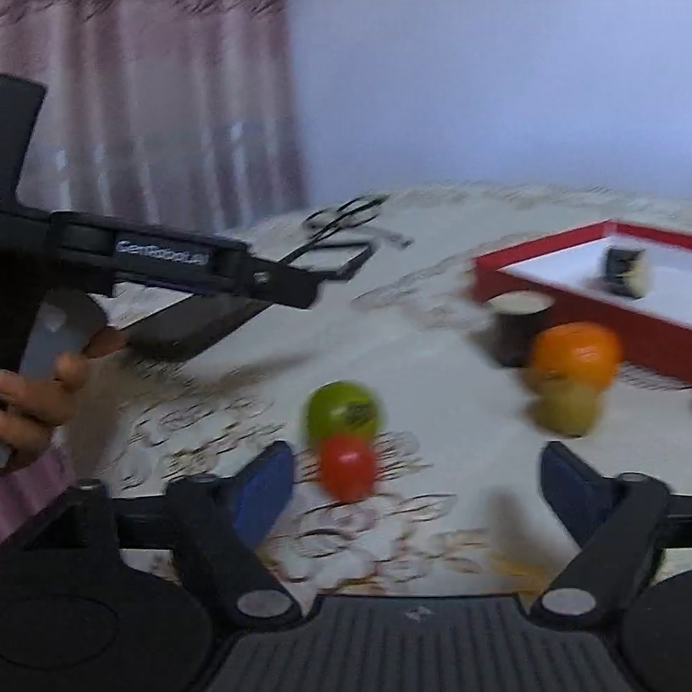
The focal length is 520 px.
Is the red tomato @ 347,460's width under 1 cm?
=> no
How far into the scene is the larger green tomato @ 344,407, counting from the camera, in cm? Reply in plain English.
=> The larger green tomato @ 344,407 is at a depth of 21.1 cm.
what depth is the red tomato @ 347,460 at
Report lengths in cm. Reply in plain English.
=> The estimated depth of the red tomato @ 347,460 from the camera is 18.8 cm.
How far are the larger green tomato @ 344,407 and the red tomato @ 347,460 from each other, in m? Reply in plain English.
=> Measured point to point, the larger green tomato @ 344,407 and the red tomato @ 347,460 are 0.028 m apart.
